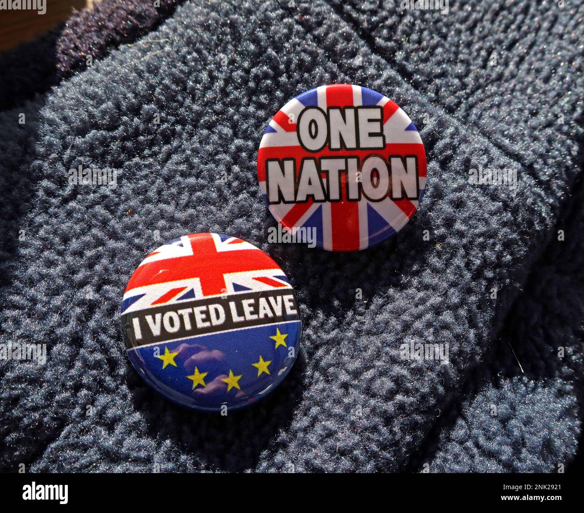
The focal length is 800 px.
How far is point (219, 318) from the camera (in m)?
0.11
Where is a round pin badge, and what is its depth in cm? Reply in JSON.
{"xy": [210, 321], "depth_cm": 10.9}
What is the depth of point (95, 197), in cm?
11.7
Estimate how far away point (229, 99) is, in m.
0.12
